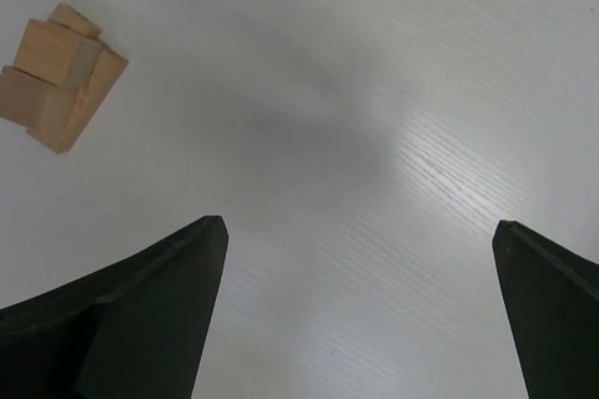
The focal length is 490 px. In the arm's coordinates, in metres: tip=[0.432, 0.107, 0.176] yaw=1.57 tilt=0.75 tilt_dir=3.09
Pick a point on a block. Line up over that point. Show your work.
Block: pixel (58, 55)
Spot straight below the gripper: (347, 164)
Error right in the picture ≈ -0.166 m
Error up in the picture ≈ 0.070 m
Picture right, in the arm's axes = (cos(yaw), sin(yaw)) = (cos(1.57), sin(1.57)) = (0.001, 1.000)
Picture up, in the arm's axes = (-sin(yaw), cos(yaw)) = (-1.000, 0.001)
Move = error right × picture right + error up × picture up = -0.166 × (0.001, 1.000) + 0.070 × (-1.000, 0.001) = (-0.070, -0.166) m
New position = tip + move = (0.432, 0.107) + (-0.070, -0.166) = (0.362, -0.059) m
Length of the move = √((-0.070)² + (-0.166)²) = 0.180 m
Already lined up (within 0.02 m)? 0.180 ≥ 0.02, so no
